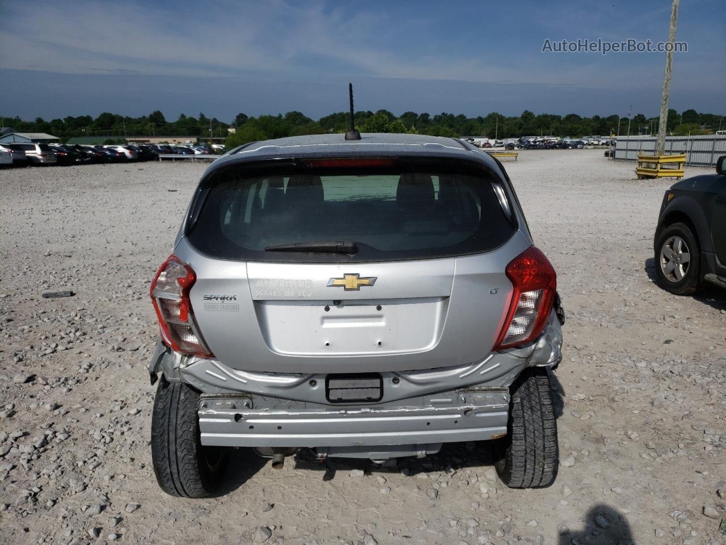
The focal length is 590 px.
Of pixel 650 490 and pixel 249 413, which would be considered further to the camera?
pixel 650 490

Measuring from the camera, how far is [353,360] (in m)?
2.62

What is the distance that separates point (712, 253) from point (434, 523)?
4.69 meters

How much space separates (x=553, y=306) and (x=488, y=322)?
639 millimetres

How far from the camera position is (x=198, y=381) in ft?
8.98

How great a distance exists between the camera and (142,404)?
4316mm

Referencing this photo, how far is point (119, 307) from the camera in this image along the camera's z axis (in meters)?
6.57

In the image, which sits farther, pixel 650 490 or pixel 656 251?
pixel 656 251

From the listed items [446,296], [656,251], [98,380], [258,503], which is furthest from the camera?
[656,251]

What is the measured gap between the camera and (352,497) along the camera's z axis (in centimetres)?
327

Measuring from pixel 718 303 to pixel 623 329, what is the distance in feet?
4.97

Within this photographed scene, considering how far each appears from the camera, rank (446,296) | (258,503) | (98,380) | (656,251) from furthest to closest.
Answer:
(656,251) → (98,380) → (258,503) → (446,296)

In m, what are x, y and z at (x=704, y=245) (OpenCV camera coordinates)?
(3.60, -0.28, 6.21)

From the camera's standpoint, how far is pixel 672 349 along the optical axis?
5.22 meters

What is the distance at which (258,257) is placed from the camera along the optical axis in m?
2.60

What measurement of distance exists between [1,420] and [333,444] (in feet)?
9.00

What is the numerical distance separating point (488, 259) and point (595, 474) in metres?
1.67

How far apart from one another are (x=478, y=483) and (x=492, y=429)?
0.78 m

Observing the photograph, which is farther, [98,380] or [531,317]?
[98,380]

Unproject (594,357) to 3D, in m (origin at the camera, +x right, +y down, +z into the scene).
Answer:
(2.00, 0.73, 5.10)

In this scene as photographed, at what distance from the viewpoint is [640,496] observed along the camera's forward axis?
10.5 ft

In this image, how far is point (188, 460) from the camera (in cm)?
300

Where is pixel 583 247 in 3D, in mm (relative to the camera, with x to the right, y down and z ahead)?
(3607, -403, 9609)
